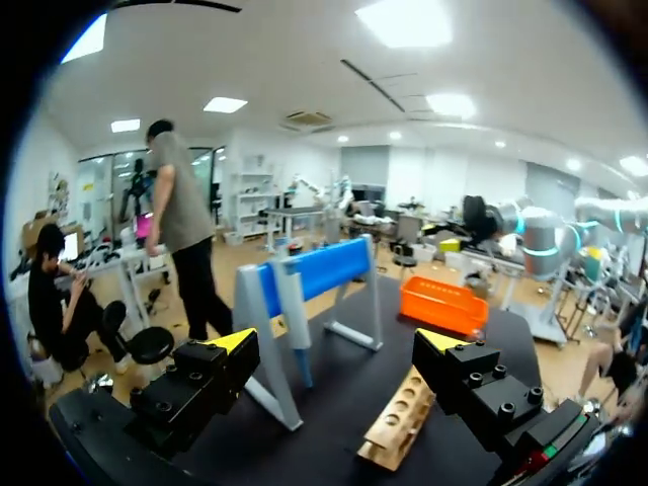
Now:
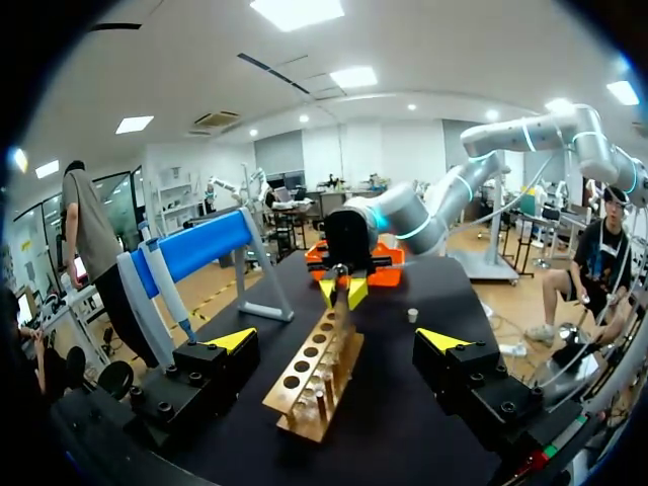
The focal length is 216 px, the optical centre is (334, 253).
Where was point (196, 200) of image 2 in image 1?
[275, 192]
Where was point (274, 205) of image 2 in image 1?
[357, 217]
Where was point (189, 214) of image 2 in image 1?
[265, 203]
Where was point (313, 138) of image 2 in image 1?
[399, 156]
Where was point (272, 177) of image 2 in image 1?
[354, 187]
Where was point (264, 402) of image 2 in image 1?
[367, 436]
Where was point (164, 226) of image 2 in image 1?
[238, 208]
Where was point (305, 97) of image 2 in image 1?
[399, 115]
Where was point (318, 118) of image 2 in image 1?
[408, 138]
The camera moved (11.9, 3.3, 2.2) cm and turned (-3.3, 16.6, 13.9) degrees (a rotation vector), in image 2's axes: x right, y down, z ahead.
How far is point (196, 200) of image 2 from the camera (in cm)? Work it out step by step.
In image 1: (275, 192)
Lens distortion: too large to triangulate
Depth ≈ 416.7 cm
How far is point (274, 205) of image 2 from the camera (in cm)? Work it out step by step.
In image 1: (357, 217)
Lens distortion: small
With the camera's turn undone = (357, 217) rotated by (3.3, -16.6, -13.9) degrees = (283, 206)
Shift in x = 283 - 274 = 9 px, too small to triangulate
Depth ≈ 237.1 cm
